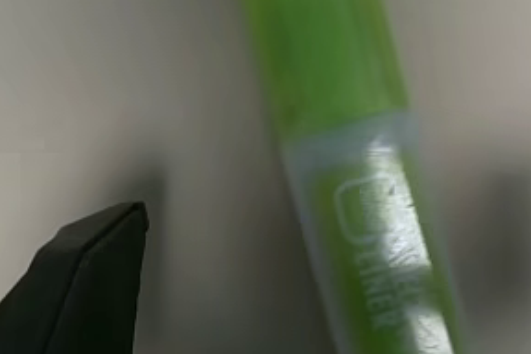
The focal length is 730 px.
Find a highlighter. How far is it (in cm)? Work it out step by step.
Pixel: (365, 251)
Endpoints: (305, 240), (421, 211)
Size in the image = sqrt((421 - 305)**2 + (240 - 211)**2) = 120 px
Actual size ~ 2.2 cm
Distance = focal length * actual size / size in the image = 730 * 2.2 / 120 = 13.4 cm
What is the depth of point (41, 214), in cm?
13.9
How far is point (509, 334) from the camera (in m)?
0.139
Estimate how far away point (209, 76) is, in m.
0.138
